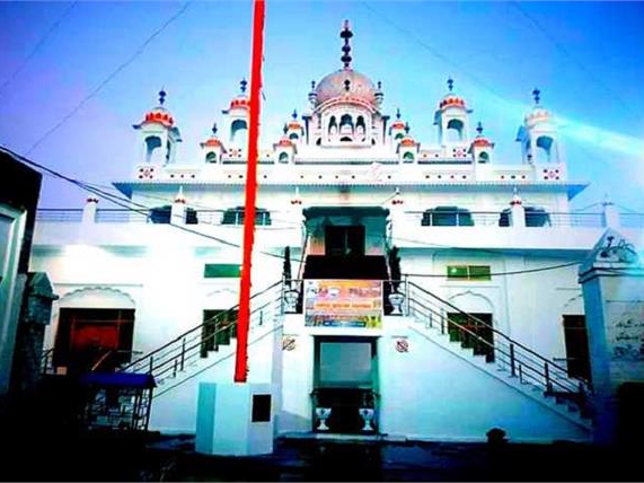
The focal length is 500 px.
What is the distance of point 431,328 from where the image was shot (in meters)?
14.0

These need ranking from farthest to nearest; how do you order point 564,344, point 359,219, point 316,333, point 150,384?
point 359,219
point 564,344
point 316,333
point 150,384

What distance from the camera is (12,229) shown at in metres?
8.87

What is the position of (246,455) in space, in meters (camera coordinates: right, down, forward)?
(-1.39, 3.93, 9.19)

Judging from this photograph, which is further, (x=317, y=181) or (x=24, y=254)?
(x=317, y=181)

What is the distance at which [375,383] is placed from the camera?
14.2m

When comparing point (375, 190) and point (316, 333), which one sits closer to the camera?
point (316, 333)

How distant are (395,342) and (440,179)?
9996 millimetres

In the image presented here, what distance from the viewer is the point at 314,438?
1270cm

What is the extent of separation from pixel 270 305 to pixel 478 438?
7231mm

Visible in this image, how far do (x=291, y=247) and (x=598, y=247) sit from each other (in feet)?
33.3

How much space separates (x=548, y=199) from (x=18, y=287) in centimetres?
2003

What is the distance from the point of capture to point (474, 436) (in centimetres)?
1316

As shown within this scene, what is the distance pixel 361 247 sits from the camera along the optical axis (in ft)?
68.1

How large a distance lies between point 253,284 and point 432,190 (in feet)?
29.7

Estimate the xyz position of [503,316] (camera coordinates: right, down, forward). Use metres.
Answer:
(6.57, 2.71, 18.18)

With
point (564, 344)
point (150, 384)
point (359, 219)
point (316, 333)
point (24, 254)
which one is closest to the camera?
point (24, 254)

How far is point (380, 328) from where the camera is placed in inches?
554

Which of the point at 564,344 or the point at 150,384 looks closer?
the point at 150,384

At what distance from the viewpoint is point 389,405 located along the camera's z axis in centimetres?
1346

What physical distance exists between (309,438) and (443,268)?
29.0 feet

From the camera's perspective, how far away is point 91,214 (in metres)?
18.8

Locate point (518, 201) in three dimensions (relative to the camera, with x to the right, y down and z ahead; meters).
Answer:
(7.48, -1.53, 19.15)
